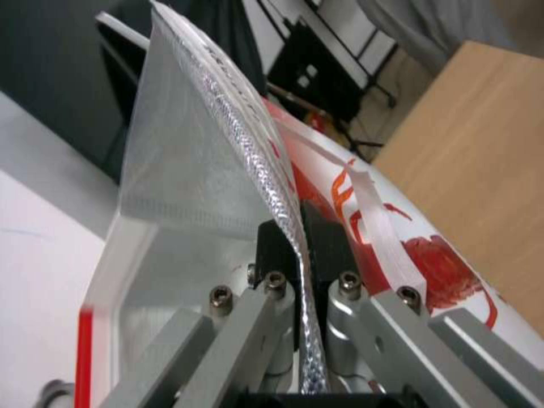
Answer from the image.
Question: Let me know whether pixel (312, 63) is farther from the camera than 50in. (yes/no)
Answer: Yes.

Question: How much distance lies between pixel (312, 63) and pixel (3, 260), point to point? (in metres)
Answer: Around 2.360m.

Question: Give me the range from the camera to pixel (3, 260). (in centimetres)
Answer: About 78.1cm.

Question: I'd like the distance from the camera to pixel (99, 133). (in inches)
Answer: The camera is 32.5in from pixel (99, 133).

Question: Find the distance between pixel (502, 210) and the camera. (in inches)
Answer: 14.6in, roughly.

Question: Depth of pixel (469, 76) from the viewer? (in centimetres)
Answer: The camera is 53.1cm from pixel (469, 76).

